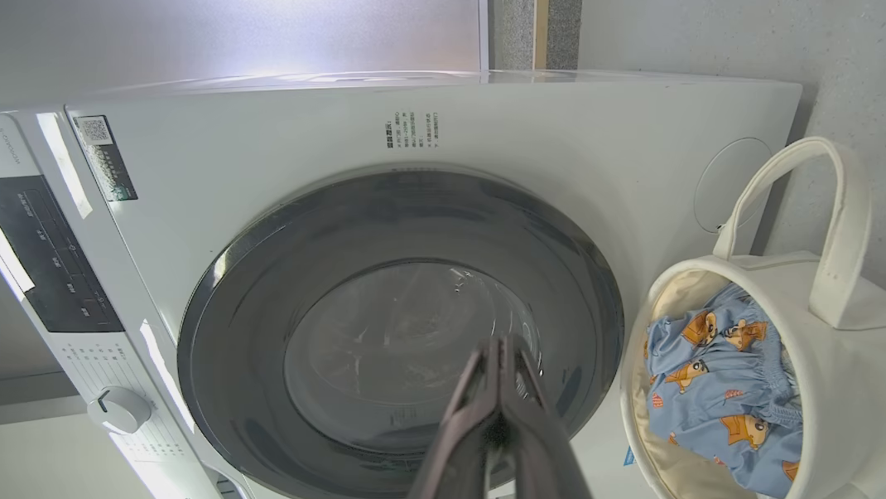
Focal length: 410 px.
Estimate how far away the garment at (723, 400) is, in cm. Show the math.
Real size ≈ 18.2 cm
Opposite edges: (718, 292), (727, 466)
Size in pixels = √((727 − 718)² + (466 − 292)²) = 174 px
Depth = focal length × real size ÷ size in pixels = 410 × 18.2 ÷ 174 = 42.9 cm
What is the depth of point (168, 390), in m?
0.444
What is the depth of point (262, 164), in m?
0.357
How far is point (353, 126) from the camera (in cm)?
35.8
